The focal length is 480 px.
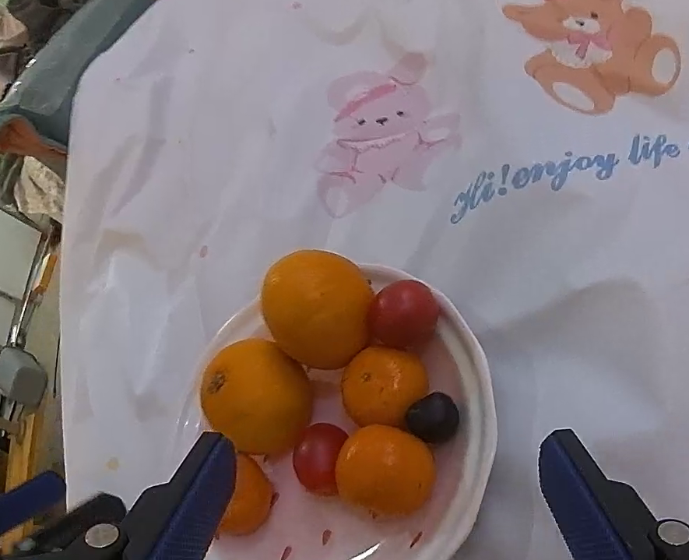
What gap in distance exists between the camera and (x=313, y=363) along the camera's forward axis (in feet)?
0.783

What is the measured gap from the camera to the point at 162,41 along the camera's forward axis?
55.0cm

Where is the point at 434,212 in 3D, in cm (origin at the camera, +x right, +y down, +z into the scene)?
(5.0, -3.8, 26.5)

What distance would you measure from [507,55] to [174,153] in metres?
0.334

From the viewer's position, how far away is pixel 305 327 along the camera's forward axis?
8.86 inches

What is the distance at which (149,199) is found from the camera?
0.431 metres

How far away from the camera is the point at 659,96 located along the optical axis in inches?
8.41

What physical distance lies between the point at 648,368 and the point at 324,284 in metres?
0.148

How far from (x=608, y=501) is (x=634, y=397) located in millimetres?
105

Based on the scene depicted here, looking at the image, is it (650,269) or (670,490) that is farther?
(650,269)

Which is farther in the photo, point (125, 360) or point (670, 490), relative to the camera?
point (125, 360)

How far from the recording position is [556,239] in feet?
0.683

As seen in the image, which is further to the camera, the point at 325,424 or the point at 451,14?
the point at 451,14

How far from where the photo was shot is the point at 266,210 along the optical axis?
13.60 inches

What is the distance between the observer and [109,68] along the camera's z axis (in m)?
0.508

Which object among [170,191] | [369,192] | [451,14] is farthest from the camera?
[170,191]

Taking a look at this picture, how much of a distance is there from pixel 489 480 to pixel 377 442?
1.98 inches

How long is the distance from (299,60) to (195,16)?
28.6 centimetres

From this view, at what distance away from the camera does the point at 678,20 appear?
0.715 ft

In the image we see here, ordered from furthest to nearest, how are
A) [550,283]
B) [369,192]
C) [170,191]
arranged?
[170,191] → [369,192] → [550,283]

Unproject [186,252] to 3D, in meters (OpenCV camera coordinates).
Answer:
(-0.128, -0.023, 0.373)

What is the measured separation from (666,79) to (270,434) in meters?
0.297

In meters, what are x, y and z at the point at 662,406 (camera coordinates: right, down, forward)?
(0.123, 0.048, 0.152)
